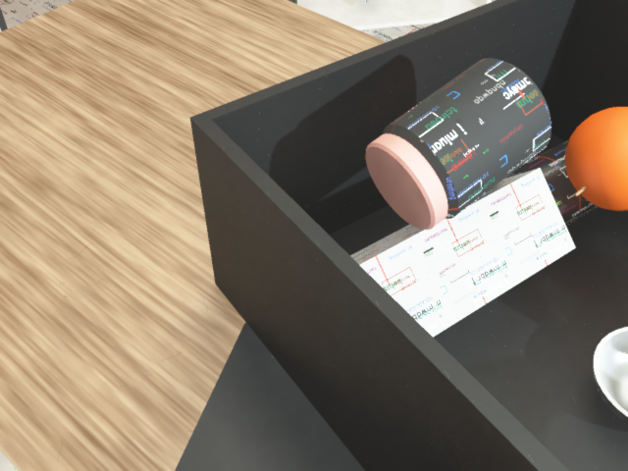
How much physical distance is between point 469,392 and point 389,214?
0.338 metres

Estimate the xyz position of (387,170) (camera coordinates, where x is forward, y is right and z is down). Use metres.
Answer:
(0.477, 0.050, -0.044)

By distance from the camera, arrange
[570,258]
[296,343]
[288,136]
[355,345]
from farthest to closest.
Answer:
[570,258], [288,136], [296,343], [355,345]

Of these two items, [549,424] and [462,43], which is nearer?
[549,424]

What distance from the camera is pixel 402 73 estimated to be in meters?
0.554

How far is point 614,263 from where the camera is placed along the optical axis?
0.601 metres

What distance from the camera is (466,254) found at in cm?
50.1

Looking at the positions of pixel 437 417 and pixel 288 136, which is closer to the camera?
pixel 437 417

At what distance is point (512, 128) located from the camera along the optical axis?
0.462 m

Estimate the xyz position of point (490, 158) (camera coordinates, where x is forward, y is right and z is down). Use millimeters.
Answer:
(460, 116, -51)

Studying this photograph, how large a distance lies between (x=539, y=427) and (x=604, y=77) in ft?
1.121

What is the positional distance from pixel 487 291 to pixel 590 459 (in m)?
0.131

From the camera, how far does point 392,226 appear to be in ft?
2.079

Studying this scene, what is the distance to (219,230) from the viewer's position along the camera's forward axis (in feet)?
1.699

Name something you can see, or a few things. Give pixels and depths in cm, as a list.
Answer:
- box (470,252): 50.2 cm

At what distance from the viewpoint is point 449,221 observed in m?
0.499

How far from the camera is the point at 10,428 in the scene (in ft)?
1.621

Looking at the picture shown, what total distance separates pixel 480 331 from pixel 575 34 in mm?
306
